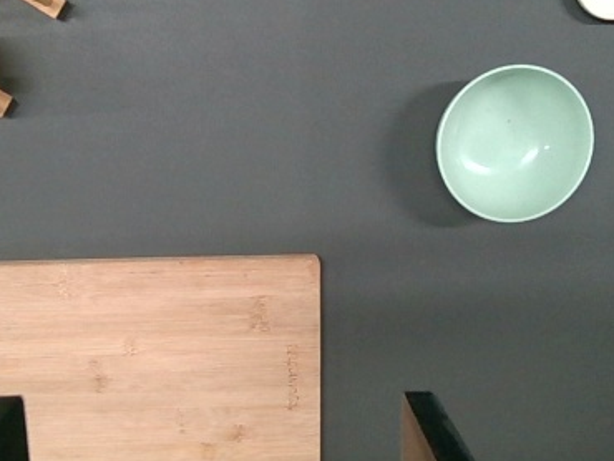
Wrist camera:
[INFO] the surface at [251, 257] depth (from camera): 60.2 centimetres.
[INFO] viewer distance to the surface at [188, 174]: 58.6 centimetres.
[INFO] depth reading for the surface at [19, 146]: 56.5 centimetres.
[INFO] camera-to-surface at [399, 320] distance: 64.0 centimetres.
